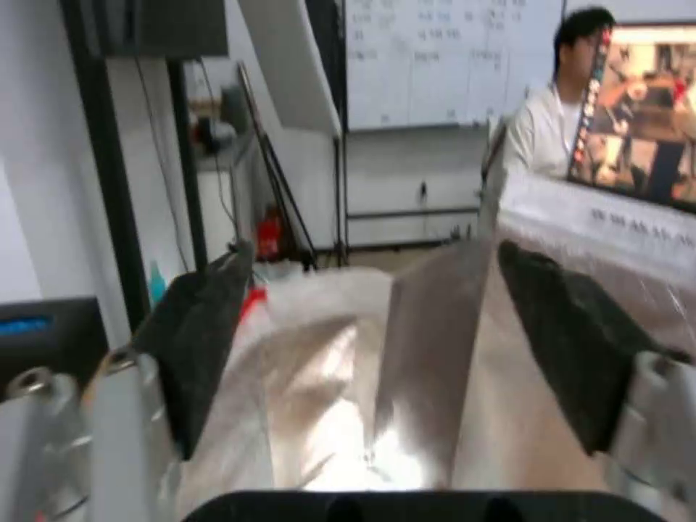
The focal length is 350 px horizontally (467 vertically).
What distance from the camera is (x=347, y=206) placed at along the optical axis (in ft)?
9.50

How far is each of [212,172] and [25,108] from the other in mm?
1034

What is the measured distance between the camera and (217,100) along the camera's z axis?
2391 mm

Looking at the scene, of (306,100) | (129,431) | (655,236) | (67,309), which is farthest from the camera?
(306,100)

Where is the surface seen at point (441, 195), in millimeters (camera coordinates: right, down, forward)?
(801, -412, 3065)

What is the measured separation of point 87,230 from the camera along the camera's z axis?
0.78 meters

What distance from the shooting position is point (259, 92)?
2618 millimetres

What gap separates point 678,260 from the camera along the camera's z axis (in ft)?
0.72

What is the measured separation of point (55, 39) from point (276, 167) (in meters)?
1.99

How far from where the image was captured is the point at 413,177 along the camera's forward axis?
2978 millimetres

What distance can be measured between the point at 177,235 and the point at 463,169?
8.070ft

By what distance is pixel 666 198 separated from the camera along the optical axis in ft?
3.33

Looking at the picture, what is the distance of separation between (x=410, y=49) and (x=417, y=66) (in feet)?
0.34

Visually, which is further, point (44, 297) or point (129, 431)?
point (44, 297)

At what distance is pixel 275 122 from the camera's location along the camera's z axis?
8.857 feet

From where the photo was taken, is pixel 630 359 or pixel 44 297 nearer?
pixel 630 359

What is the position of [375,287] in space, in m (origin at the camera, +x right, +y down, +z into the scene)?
(0.020, 0.017, 0.275)

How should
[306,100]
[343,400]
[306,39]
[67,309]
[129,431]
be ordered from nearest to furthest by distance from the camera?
[129,431], [343,400], [67,309], [306,39], [306,100]

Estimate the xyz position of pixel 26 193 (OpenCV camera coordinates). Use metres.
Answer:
(-0.576, -0.087, 0.621)

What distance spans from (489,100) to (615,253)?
110.77 inches

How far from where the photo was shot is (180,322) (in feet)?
0.28

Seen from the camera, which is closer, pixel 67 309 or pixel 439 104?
pixel 67 309

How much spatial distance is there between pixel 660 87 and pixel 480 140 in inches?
77.93
